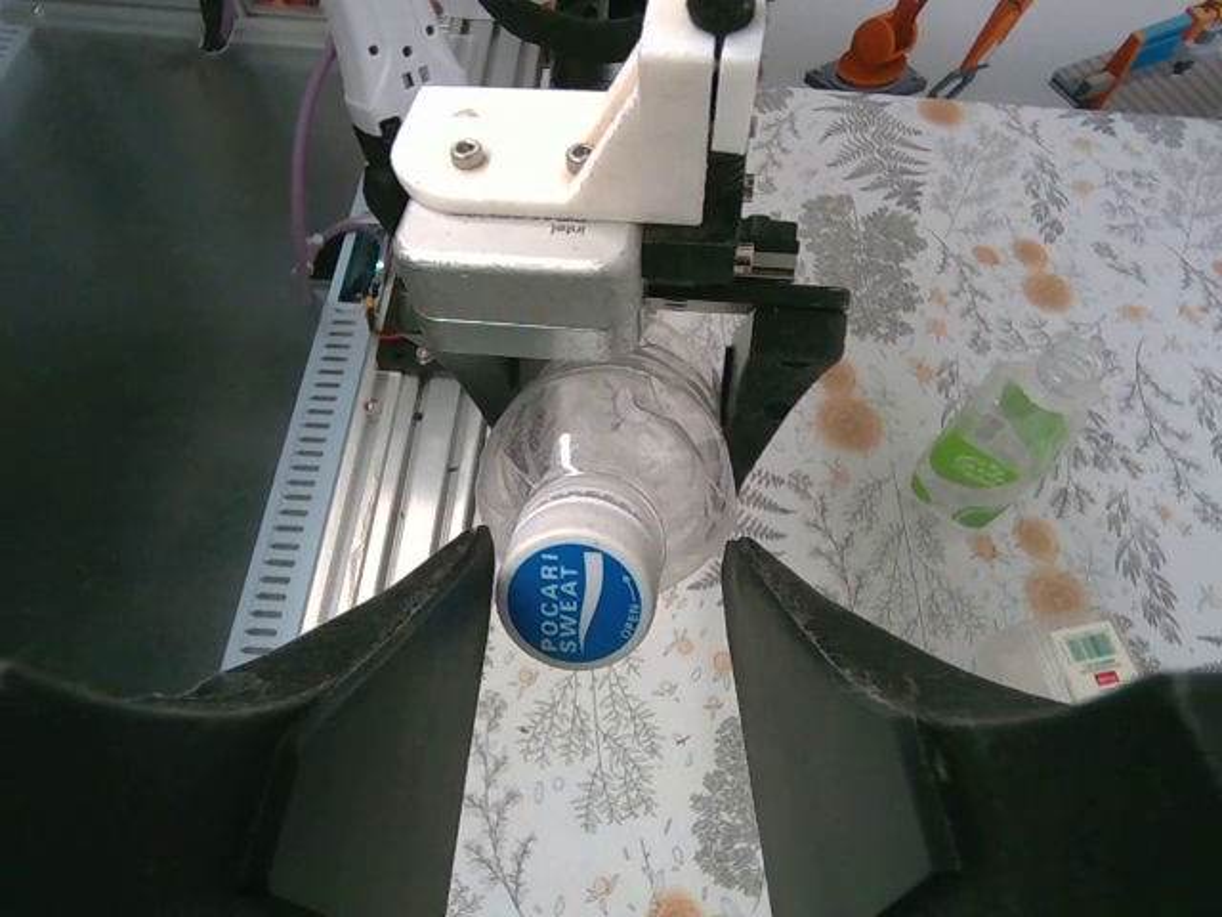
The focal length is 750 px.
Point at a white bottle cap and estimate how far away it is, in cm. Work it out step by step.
Pixel: (583, 564)
Edges: (561, 665), (601, 476)
Apparent size = sqrt((601 - 561)**2 + (665 - 476)**2) = 193 px
Actual size ~ 3.7 cm
Distance = focal length * actual size / apparent size = 750 * 3.7 / 193 = 14.4 cm
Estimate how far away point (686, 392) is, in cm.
18.9
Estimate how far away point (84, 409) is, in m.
0.513
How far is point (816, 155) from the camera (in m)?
0.662
